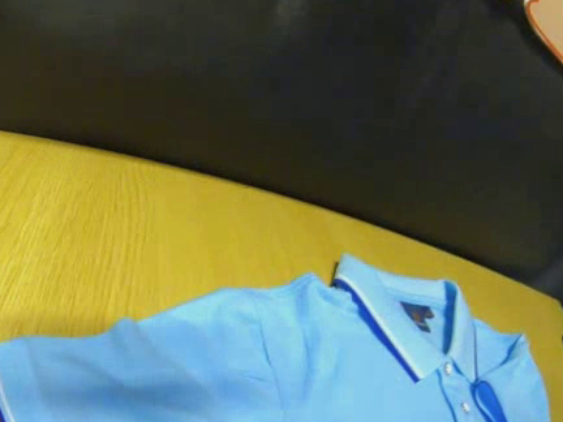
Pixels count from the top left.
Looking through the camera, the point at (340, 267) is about 319mm away.
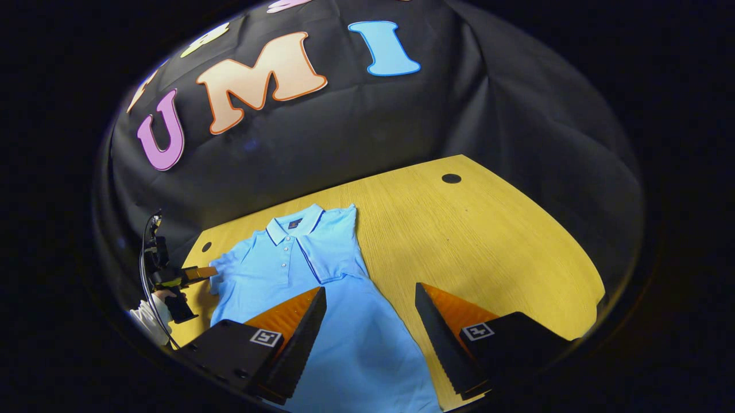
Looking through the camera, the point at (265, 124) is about 388mm away.
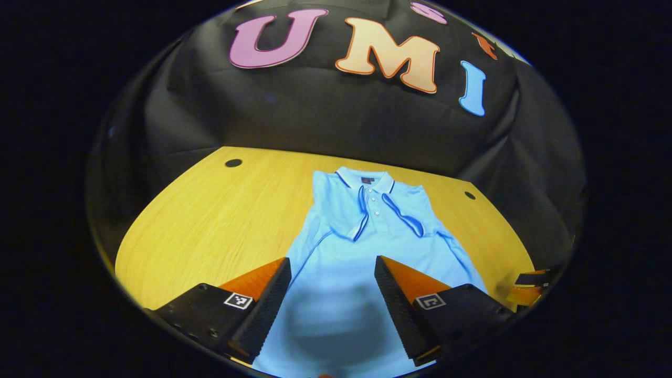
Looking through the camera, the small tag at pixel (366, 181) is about 450mm away.
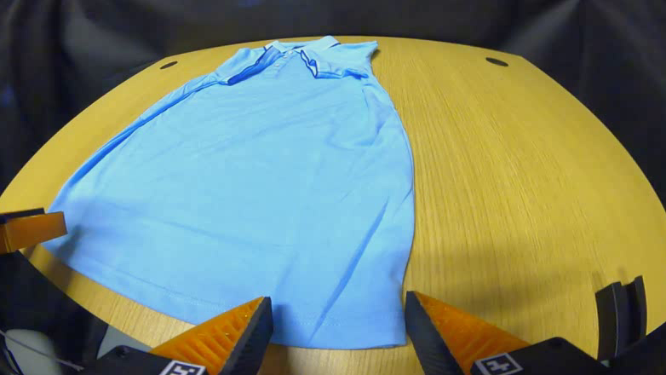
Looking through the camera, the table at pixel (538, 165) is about 217mm away.
